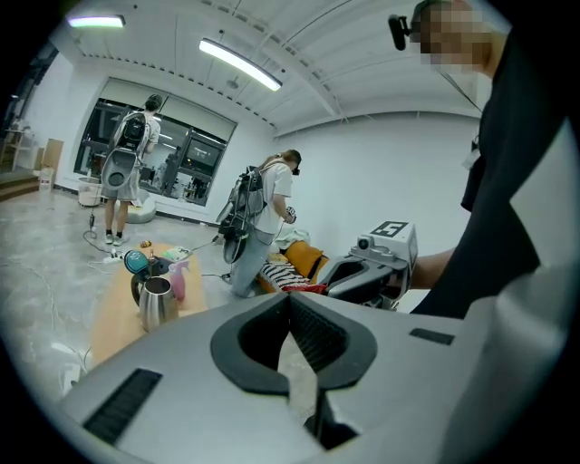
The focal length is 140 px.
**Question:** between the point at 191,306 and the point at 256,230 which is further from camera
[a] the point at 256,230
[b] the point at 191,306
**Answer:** [a] the point at 256,230

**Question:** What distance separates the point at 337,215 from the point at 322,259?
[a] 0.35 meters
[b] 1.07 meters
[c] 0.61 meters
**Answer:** [c] 0.61 meters

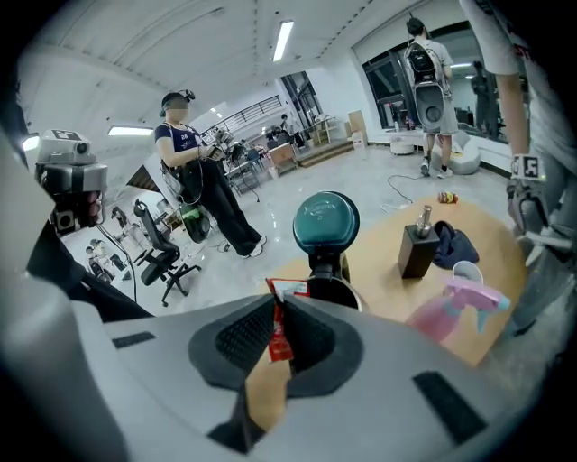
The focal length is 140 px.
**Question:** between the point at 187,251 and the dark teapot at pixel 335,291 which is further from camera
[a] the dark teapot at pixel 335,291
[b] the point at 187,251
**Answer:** [b] the point at 187,251

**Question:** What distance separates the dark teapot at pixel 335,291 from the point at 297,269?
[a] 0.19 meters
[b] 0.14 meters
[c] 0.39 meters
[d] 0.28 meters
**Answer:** [d] 0.28 meters

